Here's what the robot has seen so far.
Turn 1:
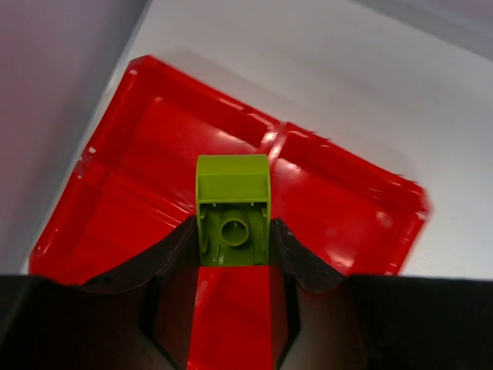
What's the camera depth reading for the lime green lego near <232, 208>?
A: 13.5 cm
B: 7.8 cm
A
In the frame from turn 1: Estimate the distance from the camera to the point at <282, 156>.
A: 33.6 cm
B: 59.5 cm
A
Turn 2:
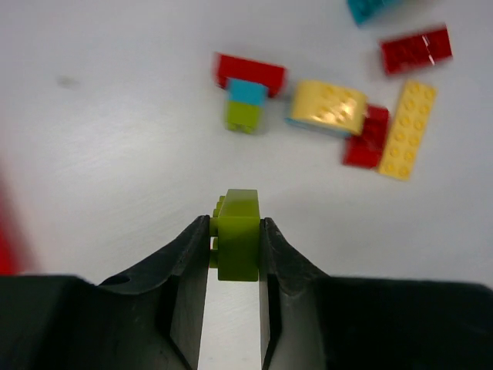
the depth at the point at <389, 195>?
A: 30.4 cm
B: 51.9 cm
A
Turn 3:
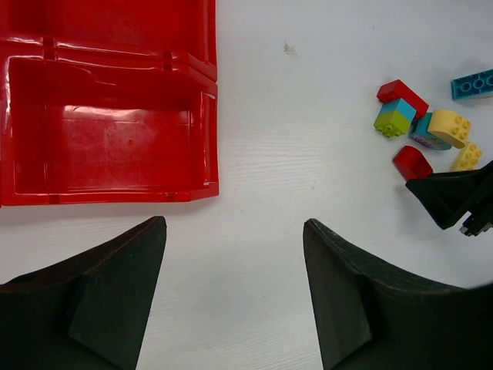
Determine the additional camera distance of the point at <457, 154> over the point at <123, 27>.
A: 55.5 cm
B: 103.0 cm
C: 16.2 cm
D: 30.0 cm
C
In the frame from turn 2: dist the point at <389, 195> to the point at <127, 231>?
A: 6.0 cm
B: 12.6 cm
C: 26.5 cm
C
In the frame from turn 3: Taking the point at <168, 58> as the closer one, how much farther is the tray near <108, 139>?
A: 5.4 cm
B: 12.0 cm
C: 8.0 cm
A
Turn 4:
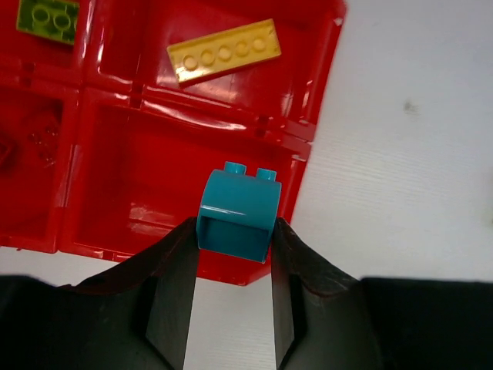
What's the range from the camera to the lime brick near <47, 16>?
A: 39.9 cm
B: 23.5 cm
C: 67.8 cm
B
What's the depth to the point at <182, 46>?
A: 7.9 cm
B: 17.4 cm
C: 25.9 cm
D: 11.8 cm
C
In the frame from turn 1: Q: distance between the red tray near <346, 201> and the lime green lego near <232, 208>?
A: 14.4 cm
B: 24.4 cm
B
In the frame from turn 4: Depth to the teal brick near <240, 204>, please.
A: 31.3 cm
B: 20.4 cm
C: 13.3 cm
C
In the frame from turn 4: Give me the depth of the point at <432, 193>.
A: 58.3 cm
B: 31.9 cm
B
